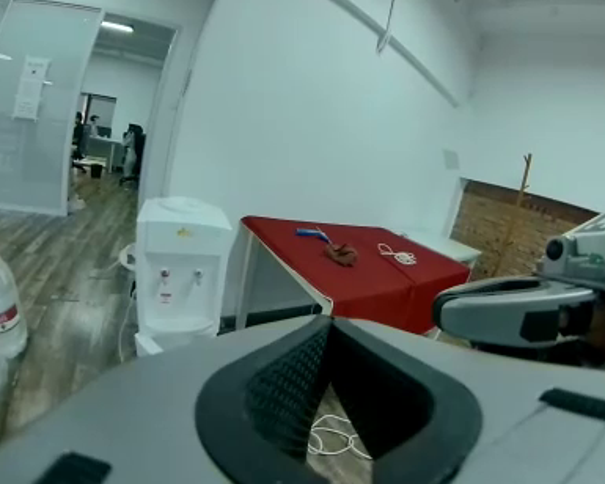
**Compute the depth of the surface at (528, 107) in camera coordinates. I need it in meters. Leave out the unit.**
1.40

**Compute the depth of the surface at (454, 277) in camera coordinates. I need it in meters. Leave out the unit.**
1.06

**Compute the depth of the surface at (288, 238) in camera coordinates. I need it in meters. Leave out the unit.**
1.08

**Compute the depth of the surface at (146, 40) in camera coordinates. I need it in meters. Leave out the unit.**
2.93

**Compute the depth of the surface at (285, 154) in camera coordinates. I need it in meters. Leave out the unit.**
1.24

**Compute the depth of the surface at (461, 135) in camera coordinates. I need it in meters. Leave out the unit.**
1.98

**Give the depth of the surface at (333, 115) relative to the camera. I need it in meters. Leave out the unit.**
1.28

